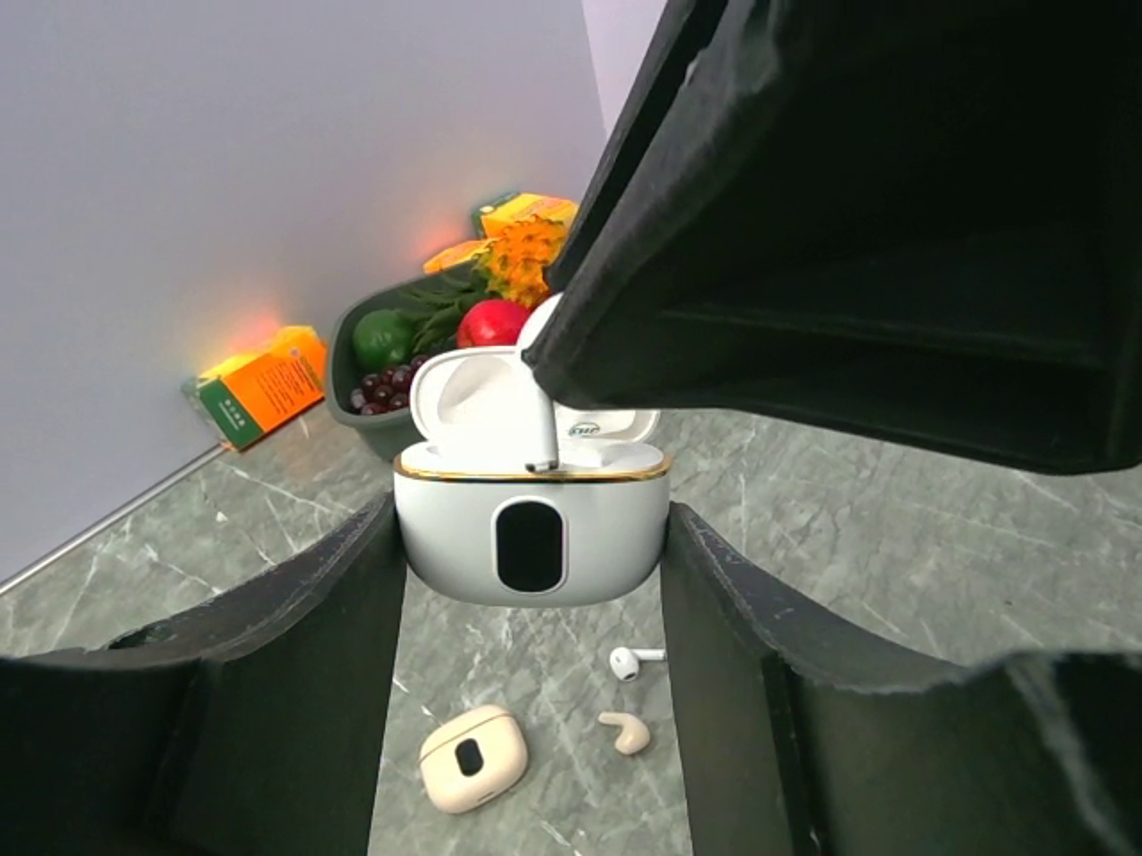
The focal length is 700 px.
- how wide the beige case at 473,757 is?
- Width-wise, the beige case at 473,757 comes in at 5.2 centimeters.
- Which is at less depth: the white charging case at 496,534 or the beige case at 473,757?
- Comparing the white charging case at 496,534 with the beige case at 473,757, the nearer to the camera is the white charging case.
- Depth of the beige earbud at 632,739 from the viewer?
- In this image, the depth of the beige earbud at 632,739 is roughly 34.8 centimeters.
- Find the depth of the white earbud at 625,658.
- Looking through the camera, the white earbud at 625,658 is about 38.6 centimeters away.
